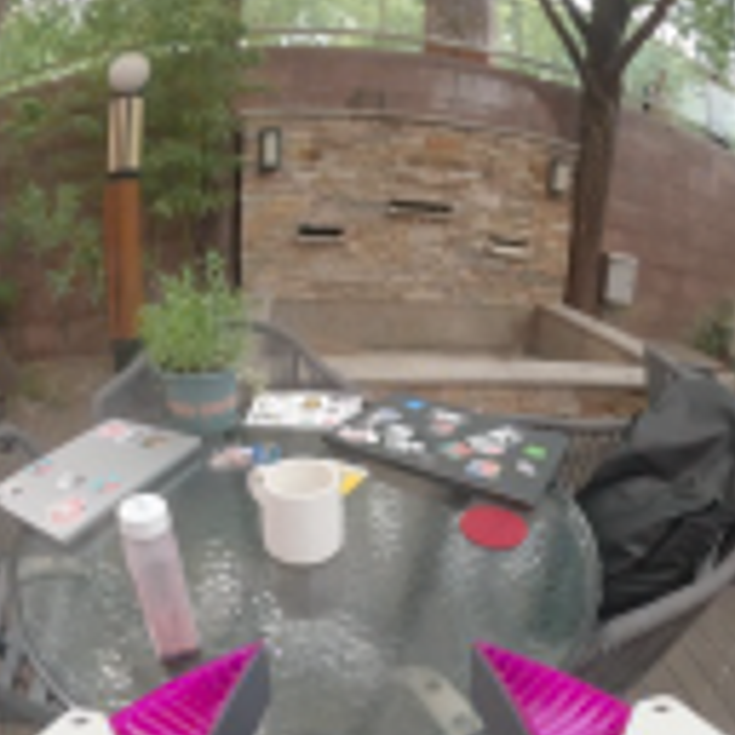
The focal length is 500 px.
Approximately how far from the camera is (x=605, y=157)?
337.8 centimetres

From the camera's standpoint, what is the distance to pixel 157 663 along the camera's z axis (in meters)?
0.391

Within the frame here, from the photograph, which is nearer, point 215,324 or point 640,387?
point 215,324

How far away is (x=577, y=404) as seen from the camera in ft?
7.638

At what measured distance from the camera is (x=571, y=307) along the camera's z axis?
388.3 cm

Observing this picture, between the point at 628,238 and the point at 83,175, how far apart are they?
13.643 ft

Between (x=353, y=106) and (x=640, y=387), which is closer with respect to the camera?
(x=640, y=387)

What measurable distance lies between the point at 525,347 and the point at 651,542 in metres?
3.460

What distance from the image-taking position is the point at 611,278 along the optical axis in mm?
3859

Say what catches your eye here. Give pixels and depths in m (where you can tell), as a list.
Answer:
- clear bottle (157, 577)
- desk (77, 571)
- pale cup (307, 513): 0.533 m

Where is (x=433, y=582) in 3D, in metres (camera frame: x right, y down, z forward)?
(0.075, 0.241, 0.526)

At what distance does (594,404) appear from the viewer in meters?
2.322

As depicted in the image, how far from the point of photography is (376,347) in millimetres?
3717

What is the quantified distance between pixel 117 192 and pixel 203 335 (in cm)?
205.6

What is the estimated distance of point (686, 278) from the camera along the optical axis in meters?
4.045

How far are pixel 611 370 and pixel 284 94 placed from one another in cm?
278.7

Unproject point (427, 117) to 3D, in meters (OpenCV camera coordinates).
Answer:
(0.418, -1.835, 3.299)

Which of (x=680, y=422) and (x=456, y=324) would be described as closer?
(x=680, y=422)
